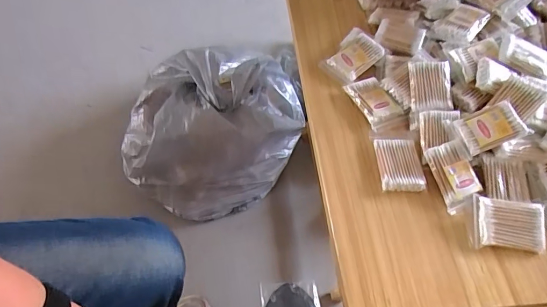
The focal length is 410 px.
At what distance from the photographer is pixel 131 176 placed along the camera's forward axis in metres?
1.000

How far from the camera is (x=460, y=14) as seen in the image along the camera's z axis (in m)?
0.672

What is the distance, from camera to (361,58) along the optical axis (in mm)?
661

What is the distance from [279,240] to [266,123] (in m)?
0.327

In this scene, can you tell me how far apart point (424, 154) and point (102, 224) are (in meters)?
0.417

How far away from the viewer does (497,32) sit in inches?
25.85

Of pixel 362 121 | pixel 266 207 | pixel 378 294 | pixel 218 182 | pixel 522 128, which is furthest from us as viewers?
pixel 266 207

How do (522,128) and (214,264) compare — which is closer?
(522,128)

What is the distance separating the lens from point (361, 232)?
20.11 inches

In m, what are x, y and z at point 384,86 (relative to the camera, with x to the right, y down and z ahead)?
(0.169, -0.102, 0.625)

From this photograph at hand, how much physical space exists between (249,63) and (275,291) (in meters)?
0.650

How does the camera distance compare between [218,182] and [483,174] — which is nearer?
[483,174]

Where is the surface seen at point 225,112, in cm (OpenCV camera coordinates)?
(-10.8, -9.3, 93.7)

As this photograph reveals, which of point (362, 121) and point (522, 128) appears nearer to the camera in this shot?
point (522, 128)

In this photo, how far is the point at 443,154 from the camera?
1.768 feet

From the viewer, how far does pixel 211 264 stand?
107.0cm

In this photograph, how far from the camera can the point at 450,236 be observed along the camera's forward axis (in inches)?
20.07

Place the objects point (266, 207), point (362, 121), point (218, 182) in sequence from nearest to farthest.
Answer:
point (362, 121)
point (218, 182)
point (266, 207)

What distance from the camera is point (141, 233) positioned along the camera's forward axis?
49.6 centimetres

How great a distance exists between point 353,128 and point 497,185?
20.4cm

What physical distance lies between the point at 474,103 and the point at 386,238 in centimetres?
24.8

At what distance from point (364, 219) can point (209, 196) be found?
0.558m

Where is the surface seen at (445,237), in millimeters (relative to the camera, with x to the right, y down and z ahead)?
(213, 104, 509)
